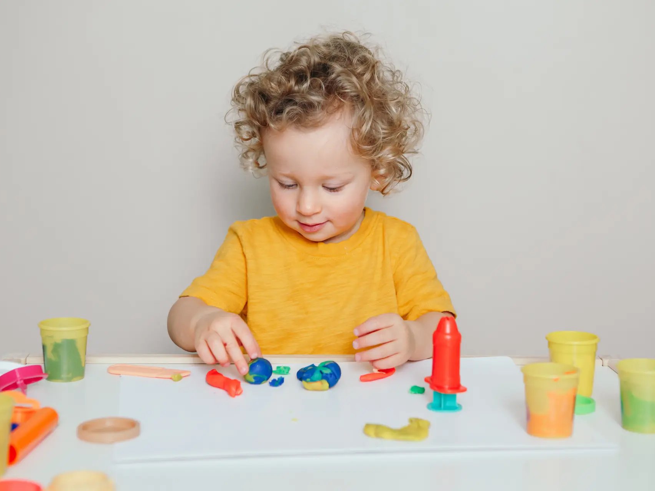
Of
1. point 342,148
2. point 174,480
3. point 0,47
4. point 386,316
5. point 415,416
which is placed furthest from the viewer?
point 0,47

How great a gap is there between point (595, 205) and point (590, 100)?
0.23 metres

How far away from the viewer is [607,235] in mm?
1622

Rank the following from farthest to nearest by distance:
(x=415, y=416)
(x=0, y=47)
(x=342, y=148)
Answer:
(x=0, y=47) > (x=342, y=148) > (x=415, y=416)

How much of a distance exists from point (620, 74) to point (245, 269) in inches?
36.5

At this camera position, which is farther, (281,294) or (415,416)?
(281,294)

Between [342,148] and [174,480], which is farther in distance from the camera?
[342,148]

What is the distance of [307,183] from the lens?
111cm

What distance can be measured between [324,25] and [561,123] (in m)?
0.55

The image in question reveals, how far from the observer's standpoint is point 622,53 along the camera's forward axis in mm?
1567

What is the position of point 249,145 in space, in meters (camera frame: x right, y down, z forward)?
(-0.14, -0.18, 1.34)

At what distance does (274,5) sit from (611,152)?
2.60ft

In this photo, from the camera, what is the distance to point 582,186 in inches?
62.9

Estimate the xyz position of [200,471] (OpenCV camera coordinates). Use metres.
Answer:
(-0.11, 0.19, 0.62)

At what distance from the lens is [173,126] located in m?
1.53

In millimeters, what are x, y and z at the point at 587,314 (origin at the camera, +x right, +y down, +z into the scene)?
(588, 156, 1652)

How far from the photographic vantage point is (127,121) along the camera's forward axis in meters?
1.52

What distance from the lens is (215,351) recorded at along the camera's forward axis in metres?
0.89

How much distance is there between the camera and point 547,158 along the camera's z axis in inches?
62.5

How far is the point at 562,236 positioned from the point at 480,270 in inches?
7.6

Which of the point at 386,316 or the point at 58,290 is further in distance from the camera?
the point at 58,290

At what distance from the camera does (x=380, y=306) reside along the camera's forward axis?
4.13ft

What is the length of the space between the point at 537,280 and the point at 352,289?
1.86ft
